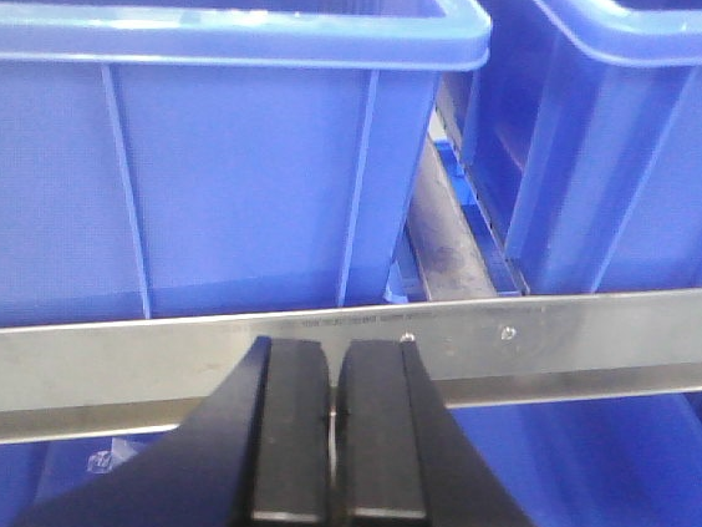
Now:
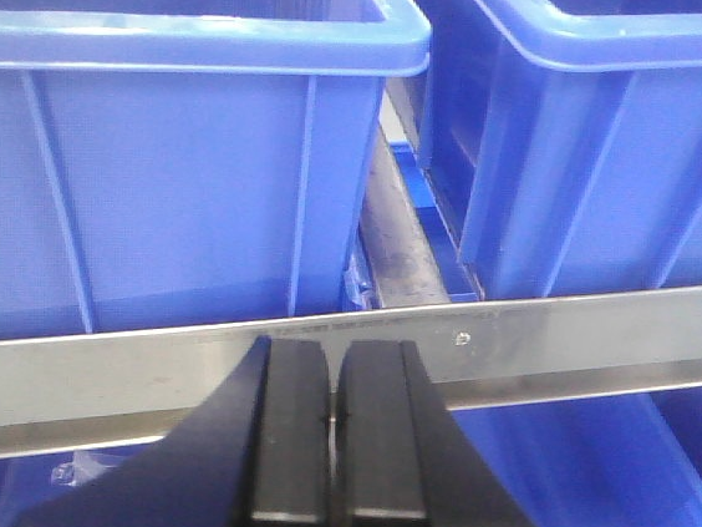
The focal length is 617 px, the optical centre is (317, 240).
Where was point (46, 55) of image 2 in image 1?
[126, 50]
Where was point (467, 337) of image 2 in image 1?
[512, 331]
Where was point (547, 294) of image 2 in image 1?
[594, 291]
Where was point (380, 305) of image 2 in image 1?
[427, 298]
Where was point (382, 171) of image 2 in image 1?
[428, 167]
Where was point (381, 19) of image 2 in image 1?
[441, 14]
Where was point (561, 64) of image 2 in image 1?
[620, 58]
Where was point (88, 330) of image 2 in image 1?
[147, 316]
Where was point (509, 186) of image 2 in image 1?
[560, 182]
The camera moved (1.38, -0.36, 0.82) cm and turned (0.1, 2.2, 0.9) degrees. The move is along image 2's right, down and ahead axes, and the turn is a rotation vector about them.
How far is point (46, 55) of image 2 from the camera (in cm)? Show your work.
Match in image 1: (126, 50)
Lens distortion: small
With the camera's turn undone = (126, 50) rotated by (-0.1, -2.2, -0.9) degrees = (97, 52)
Shift in x = 97 - 46 = 51 px
Pixels from centre = 97 - 317 = -220 px
Depth = (focal length * move right - pixels from centre * move ahead) / shift = (617 * 1.38 - (-220) * 0.82) / 51 = (851.46 - (-180.4)) / 51 = 1031.86 / 51 = 20.2 cm
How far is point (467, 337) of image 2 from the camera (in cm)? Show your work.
Match in image 1: (512, 331)
Lens distortion: small
With the camera's turn undone = (512, 331) rotated by (-0.1, -2.2, -0.9) degrees = (488, 328)
Shift in x = 488 - 467 = 21 px
Pixels from centre = 488 - 317 = 171 px
Depth = (focal length * move right - pixels from centre * move ahead) / shift = (617 * 1.38 - 171 * 0.82) / 21 = (851.46 - 140.22) / 21 = 711.24 / 21 = 33.9 cm
